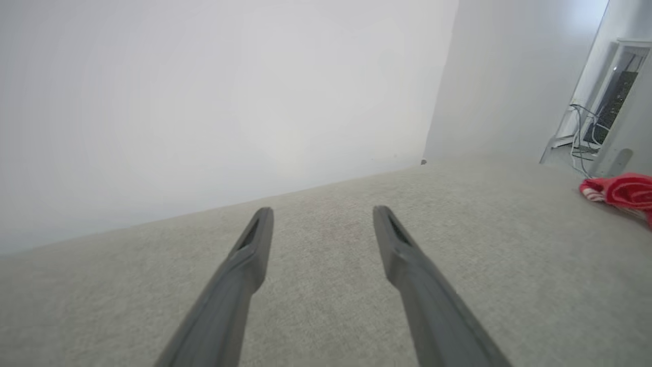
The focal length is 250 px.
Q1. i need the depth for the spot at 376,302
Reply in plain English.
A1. The spot at 376,302 appears at a camera distance of 0.180 m.

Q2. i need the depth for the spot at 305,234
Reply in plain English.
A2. The spot at 305,234 appears at a camera distance of 0.249 m.

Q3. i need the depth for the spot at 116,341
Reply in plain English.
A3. The spot at 116,341 appears at a camera distance of 0.153 m.

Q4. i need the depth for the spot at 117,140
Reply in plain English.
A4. The spot at 117,140 appears at a camera distance of 0.341 m.

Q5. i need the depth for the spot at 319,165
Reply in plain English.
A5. The spot at 319,165 appears at a camera distance of 0.534 m.

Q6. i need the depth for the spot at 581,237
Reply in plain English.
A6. The spot at 581,237 appears at a camera distance of 0.251 m.

